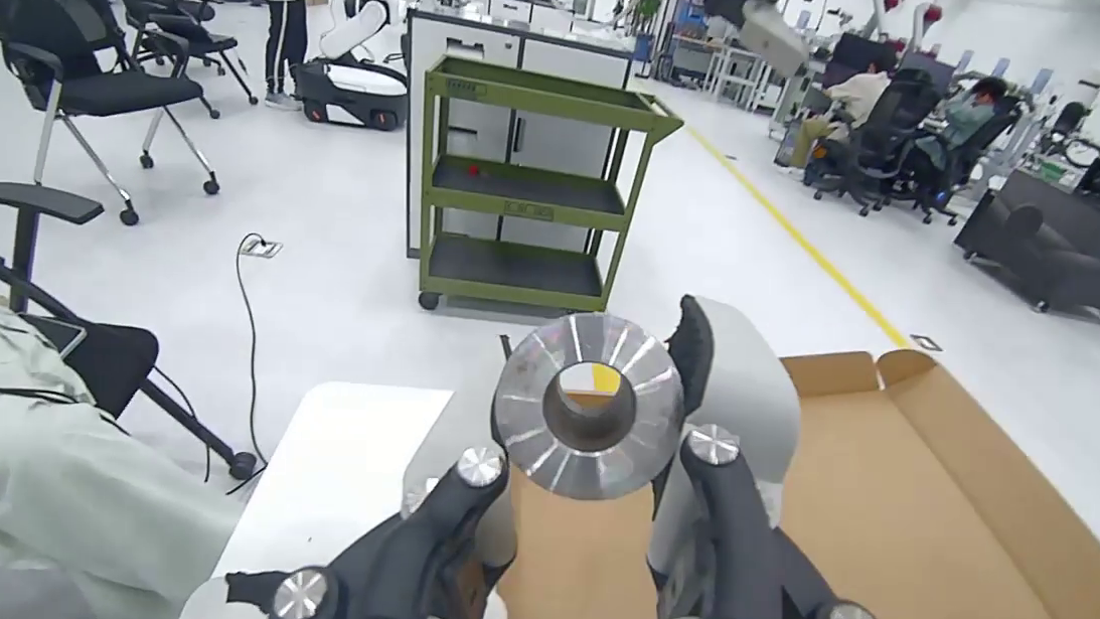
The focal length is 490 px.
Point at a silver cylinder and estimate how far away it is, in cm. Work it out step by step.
Position in the image: (576, 449)
Edges: (588, 313), (588, 499)
Size in pixels = 499 - 313 = 186 px
Actual size: about 3.9 cm
Depth = focal length * actual size / size in pixels = 490 * 3.9 / 186 = 10.3 cm
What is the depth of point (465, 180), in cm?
148.6
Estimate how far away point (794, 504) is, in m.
0.429
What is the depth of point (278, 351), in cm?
142.9
